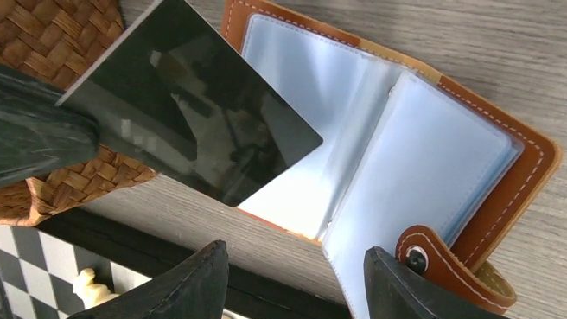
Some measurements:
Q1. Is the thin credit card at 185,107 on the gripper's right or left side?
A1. Left.

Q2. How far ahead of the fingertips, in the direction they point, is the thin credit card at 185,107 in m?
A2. Roughly 0.020 metres.

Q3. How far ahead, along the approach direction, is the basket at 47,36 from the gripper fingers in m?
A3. Roughly 0.088 metres.

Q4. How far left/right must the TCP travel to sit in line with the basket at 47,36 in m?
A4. 0.115 metres to the left.

